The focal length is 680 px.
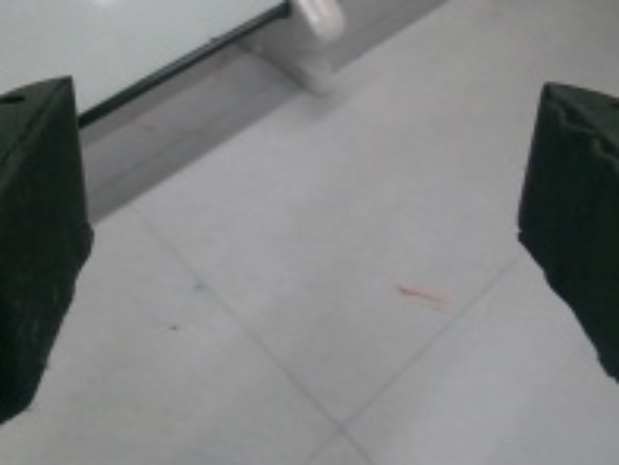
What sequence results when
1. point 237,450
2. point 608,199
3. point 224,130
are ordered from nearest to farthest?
1. point 608,199
2. point 237,450
3. point 224,130

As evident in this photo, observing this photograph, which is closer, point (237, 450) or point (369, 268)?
point (237, 450)

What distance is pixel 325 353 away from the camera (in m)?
0.168

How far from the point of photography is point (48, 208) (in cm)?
9.0

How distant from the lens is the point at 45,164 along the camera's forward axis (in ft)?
0.293

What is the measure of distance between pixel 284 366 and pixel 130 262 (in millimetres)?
48

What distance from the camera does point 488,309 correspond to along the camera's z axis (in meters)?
0.180

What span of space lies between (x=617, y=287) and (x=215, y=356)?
0.097 metres

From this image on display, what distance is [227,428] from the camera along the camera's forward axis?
154mm

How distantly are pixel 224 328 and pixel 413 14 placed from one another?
140mm

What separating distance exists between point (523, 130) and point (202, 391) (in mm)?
129

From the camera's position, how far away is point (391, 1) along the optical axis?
0.246 metres

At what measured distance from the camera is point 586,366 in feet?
0.570

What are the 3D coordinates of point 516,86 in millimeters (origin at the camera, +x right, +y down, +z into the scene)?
(68, -49, 228)

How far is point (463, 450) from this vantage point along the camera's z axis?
0.158m

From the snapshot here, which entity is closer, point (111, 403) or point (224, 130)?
point (111, 403)

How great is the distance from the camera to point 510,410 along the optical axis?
0.165m

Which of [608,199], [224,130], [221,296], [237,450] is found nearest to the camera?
[608,199]

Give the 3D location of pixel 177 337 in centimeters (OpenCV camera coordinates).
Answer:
(-3.2, 2.5, 16.5)

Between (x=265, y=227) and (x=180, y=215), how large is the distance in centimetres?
2.4

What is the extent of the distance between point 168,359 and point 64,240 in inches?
2.82

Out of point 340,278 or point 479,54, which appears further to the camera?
point 479,54

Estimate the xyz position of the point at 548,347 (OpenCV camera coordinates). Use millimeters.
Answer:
(59, 28, 175)
